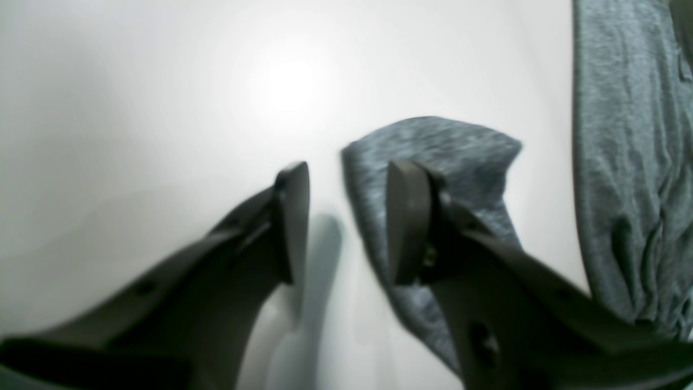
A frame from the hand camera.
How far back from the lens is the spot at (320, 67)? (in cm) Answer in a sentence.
The distance between the lens and the spot at (320, 67) is 14.1 centimetres.

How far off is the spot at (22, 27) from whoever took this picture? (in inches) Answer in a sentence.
The spot at (22, 27) has a depth from the camera of 3.7 inches.

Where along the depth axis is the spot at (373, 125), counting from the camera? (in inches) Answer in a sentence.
Relative to the camera, the spot at (373, 125) sits at a depth of 6.1 inches.

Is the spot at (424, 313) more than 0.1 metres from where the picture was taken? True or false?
true

